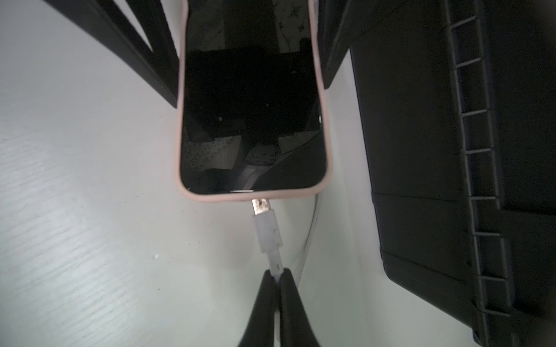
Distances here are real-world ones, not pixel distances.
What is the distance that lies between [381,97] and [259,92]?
6.89 inches

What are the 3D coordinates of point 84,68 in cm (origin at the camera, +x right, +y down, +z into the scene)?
(-12.5, -6.3, 12.8)

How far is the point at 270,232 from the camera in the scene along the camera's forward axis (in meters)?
0.086

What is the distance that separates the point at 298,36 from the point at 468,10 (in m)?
0.137

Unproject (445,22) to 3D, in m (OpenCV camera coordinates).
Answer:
(0.125, -0.101, 0.142)

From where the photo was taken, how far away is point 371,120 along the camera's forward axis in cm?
22.6

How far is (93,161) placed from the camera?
0.129m

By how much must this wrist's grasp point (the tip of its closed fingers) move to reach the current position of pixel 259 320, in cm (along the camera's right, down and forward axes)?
(-0.6, -0.4, -3.0)

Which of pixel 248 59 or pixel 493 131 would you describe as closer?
pixel 248 59

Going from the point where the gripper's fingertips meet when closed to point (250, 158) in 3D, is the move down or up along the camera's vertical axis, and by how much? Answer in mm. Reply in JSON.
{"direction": "up", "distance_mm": 56}

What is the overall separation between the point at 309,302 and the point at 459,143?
19.1 cm

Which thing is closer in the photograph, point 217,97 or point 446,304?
point 217,97

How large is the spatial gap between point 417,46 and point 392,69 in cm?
2.6

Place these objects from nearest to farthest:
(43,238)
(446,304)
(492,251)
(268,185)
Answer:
(268,185) < (43,238) < (492,251) < (446,304)

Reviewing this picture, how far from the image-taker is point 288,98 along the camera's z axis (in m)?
0.089

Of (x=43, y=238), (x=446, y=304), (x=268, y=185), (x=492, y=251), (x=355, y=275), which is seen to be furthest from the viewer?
(x=355, y=275)

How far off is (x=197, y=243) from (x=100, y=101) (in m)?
0.116

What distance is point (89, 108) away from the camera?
0.422 ft

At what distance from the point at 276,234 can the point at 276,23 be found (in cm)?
9.2

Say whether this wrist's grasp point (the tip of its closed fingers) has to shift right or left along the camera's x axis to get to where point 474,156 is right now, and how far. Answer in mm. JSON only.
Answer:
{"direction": "right", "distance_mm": 148}

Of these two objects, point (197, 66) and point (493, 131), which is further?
point (493, 131)

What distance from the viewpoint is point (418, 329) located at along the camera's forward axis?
12.13 inches

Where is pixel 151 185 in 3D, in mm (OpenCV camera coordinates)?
(-91, 10, 144)

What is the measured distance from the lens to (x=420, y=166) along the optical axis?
0.185 metres

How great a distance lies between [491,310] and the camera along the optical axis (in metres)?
0.151

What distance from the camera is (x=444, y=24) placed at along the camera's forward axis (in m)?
0.143

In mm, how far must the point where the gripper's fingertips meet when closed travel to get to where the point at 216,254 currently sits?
87
